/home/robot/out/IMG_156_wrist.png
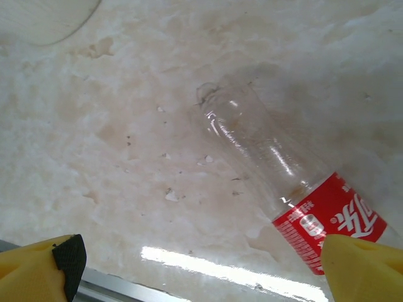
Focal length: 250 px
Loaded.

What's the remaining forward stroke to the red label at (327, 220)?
Roughly 5.2 centimeters.
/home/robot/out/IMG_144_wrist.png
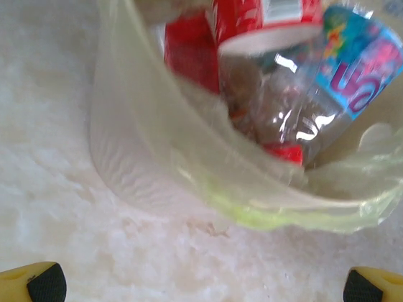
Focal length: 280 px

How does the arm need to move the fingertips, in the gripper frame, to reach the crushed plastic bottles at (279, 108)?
5.2 centimeters right, 2.8 centimeters up and 12.6 centimeters forward.
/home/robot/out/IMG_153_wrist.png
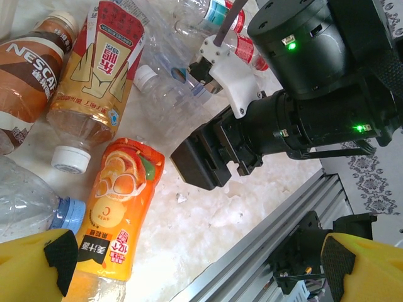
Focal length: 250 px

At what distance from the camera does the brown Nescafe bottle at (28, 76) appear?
Roughly 19.8 centimeters.
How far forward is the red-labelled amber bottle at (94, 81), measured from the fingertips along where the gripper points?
Roughly 16.3 centimeters.
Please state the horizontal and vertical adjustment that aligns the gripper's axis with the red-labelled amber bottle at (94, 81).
9.7 centimeters left and 3.1 centimeters up.
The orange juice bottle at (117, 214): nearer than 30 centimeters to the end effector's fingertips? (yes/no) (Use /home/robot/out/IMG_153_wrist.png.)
Yes.
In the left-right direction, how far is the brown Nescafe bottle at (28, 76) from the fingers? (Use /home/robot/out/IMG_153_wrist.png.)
13.8 centimeters left.
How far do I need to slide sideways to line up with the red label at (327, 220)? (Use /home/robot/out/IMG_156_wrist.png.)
7.9 centimeters right.
